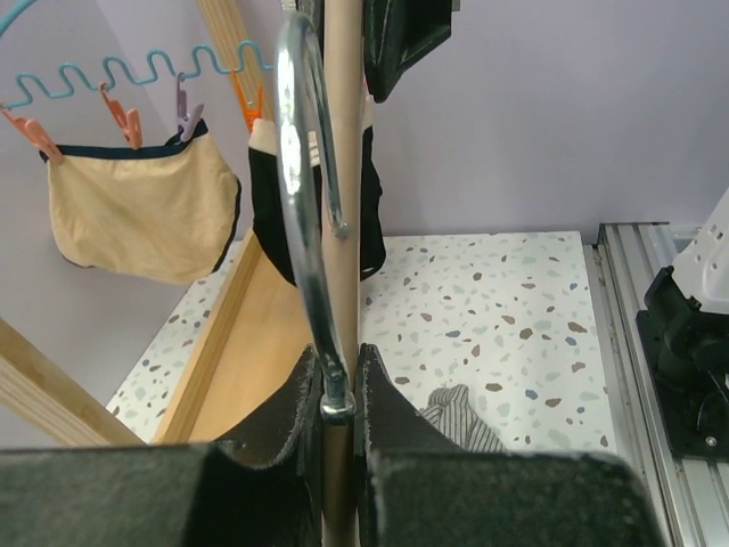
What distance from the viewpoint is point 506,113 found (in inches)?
25.46

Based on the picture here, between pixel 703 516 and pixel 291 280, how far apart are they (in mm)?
536

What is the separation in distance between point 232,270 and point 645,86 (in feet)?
2.245

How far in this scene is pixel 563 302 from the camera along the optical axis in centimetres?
64.0

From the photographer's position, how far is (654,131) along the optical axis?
619 mm

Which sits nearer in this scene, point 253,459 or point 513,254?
point 253,459

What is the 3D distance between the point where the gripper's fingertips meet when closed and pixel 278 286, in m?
0.665

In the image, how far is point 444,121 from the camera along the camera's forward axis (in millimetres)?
675

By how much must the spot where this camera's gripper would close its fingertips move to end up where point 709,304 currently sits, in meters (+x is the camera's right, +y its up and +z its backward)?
(0.311, -0.001, -0.246)

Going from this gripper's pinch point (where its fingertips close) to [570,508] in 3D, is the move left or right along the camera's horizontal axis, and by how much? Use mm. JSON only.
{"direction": "right", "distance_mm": 22}

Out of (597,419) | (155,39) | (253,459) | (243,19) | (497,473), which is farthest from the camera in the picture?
(155,39)

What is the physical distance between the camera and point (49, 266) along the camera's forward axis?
59.5cm

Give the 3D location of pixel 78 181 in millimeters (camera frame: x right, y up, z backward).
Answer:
(-367, 119, -549)

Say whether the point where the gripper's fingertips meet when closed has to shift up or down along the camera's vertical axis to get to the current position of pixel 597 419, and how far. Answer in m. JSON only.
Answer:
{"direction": "down", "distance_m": 0.139}

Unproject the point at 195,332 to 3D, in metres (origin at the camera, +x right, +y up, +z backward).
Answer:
(-0.303, -0.095, -0.760)

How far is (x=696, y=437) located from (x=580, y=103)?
441mm

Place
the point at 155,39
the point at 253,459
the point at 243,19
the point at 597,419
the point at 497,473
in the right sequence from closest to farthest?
the point at 497,473 → the point at 253,459 → the point at 597,419 → the point at 243,19 → the point at 155,39

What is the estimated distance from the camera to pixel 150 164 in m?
0.542

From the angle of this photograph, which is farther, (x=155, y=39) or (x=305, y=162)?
(x=155, y=39)

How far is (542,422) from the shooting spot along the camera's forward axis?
0.517m

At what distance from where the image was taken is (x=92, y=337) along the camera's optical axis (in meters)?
0.658

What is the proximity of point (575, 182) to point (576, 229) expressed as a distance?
0.093 m

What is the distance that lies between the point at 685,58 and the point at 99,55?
815 mm

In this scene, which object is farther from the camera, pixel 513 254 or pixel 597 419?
pixel 513 254

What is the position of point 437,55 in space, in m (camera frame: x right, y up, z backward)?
(0.092, 0.307, -0.611)

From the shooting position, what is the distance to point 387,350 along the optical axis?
2.115 feet

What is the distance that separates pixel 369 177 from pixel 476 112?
0.663 ft
